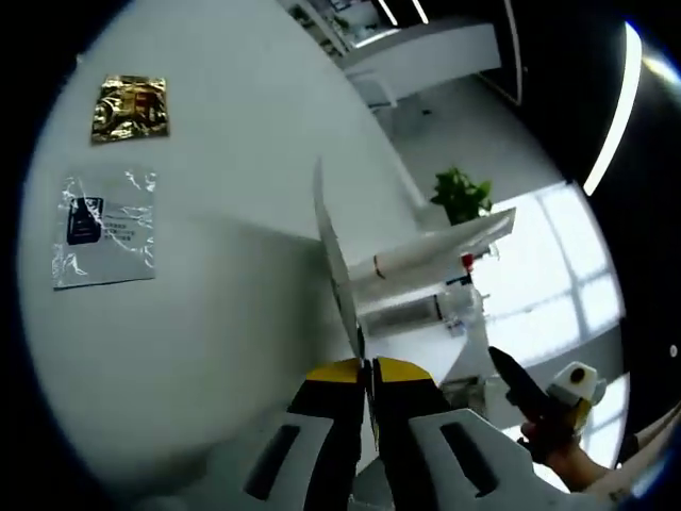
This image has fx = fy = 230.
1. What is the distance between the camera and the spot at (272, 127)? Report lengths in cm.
About 20.0 cm from the camera.
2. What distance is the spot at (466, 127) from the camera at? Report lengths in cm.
The spot at (466, 127) sits about 234.9 cm away.
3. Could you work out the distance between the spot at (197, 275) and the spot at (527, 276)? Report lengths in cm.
It comes to 244.1 cm.
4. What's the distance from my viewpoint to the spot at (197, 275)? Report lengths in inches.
About 3.9 in.
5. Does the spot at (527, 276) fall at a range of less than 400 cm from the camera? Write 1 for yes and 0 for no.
1
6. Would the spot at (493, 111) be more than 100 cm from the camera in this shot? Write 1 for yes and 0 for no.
1
